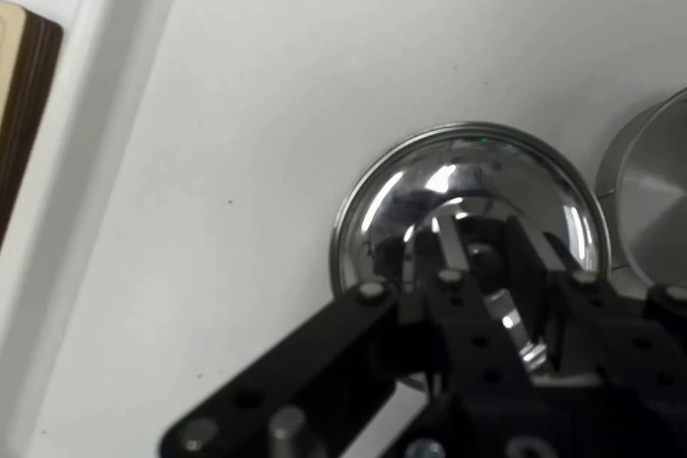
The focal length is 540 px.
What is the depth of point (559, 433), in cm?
7.6
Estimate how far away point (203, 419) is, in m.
0.085
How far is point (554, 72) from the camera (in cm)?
24.7
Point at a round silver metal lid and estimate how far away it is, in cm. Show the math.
Location: (472, 168)
Edge pixels: (339, 212), (593, 195)
Apparent size = sqrt((593 - 339)^2 + (212 - 195)^2) = 255 px
Physical size: about 8.6 cm
Distance from the camera = focal length * physical size / apparent size = 540 * 8.6 / 255 = 18.2 cm
